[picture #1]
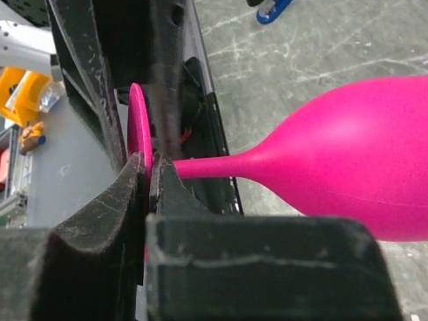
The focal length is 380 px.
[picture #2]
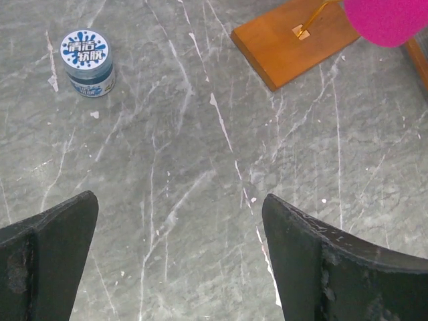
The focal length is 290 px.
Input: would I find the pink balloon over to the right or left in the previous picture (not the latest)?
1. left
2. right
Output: 2
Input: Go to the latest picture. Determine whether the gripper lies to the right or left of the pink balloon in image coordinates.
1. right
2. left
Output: 2
